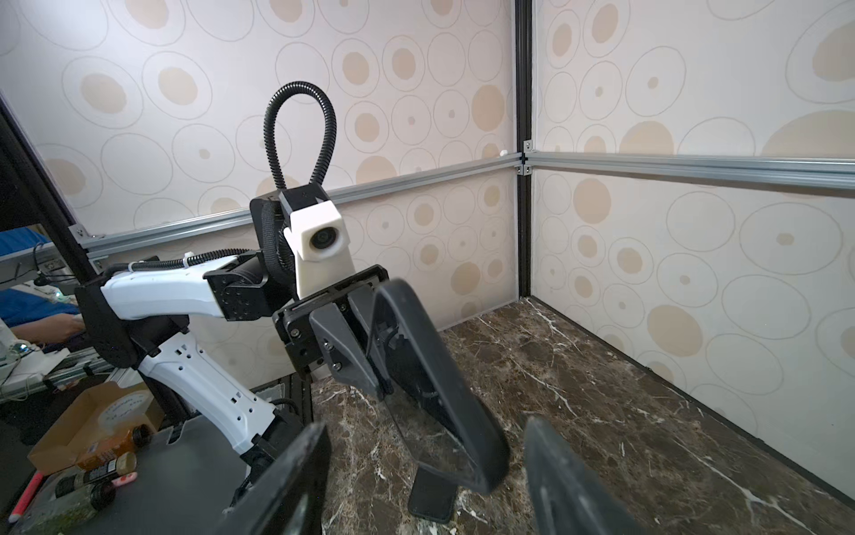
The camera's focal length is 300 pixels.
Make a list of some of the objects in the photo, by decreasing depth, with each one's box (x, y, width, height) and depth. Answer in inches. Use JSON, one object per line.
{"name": "plastic bottle", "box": [75, 425, 76, 46], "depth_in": 24.4}
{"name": "plastic bottle", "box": [55, 452, 82, 46], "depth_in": 23.8}
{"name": "black rectangular object", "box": [407, 467, 50, 57], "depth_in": 19.6}

